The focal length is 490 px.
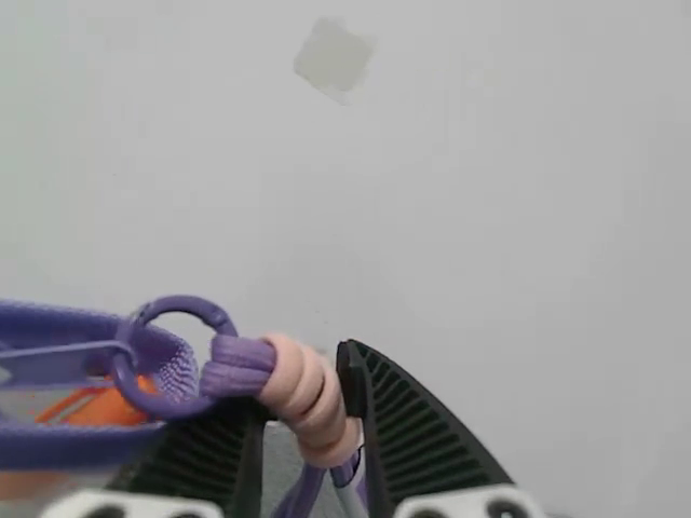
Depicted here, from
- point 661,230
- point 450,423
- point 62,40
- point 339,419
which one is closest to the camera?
point 450,423

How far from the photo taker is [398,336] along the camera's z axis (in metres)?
0.508

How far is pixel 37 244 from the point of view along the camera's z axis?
43.5 centimetres

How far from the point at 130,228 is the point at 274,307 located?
0.496 feet

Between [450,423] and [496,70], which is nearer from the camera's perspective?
[450,423]

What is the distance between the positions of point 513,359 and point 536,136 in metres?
0.225

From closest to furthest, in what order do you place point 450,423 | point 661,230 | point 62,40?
point 450,423 < point 62,40 < point 661,230

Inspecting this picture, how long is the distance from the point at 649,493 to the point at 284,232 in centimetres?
49.1

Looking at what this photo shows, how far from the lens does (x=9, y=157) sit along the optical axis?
1.368 ft

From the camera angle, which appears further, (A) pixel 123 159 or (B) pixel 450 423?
(A) pixel 123 159

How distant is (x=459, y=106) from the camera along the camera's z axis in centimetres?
45.5

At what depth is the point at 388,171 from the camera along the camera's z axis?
18.32 inches

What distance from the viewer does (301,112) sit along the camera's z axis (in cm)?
44.7

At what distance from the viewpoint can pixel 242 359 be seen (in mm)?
99

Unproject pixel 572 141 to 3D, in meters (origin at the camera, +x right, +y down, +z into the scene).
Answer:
(0.207, -0.113, 0.469)

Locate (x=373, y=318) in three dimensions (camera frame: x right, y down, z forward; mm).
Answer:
(17, 61, 503)

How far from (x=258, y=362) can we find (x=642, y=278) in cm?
51.1

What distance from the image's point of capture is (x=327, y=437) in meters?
0.121

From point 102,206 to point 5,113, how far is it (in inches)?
4.17

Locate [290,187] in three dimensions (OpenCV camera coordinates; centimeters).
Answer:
(-6.2, -6.9, 45.9)

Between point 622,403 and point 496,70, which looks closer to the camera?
point 496,70

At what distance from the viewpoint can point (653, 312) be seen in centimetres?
51.0

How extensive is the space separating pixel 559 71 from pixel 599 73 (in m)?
0.038
